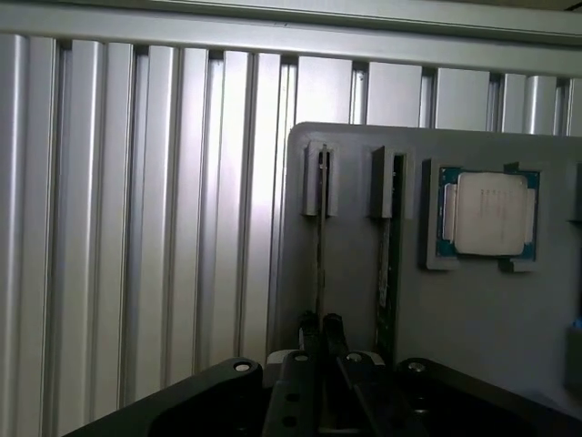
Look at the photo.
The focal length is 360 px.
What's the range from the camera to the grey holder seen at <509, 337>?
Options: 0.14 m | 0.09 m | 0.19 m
0.19 m
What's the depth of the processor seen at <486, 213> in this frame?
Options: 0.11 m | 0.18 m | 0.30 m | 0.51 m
0.18 m
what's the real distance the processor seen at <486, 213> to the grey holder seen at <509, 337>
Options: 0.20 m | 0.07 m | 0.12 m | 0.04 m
0.07 m
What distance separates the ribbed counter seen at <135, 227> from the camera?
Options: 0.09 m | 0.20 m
0.20 m
